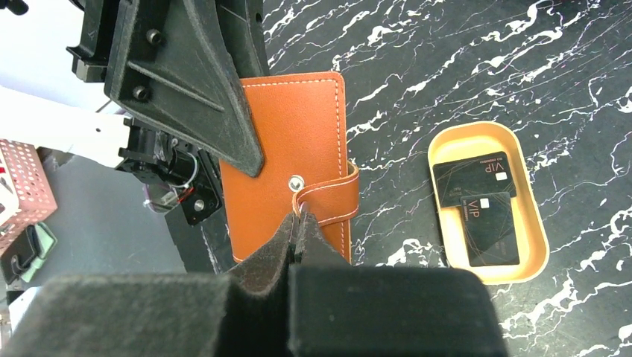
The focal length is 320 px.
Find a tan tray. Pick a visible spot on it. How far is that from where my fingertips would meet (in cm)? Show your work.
Where the fingertips would meet: at (299, 220), depth ≈ 14.9 cm
Tan tray: at (481, 137), depth ≈ 41.0 cm
Forward = object depth - fingertip depth = 41.0 - 14.9 = 26.1 cm
Right of the fingertips ≈ 21.9 cm
Down from the fingertips ≈ -7.4 cm
Straight-line distance = √(forward² + right² + down²) = √(26.1² + 21.9² + (-7.4)²) = 34.9 cm
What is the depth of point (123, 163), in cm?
45.2
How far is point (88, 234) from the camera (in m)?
0.647
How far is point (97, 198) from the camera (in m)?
0.665
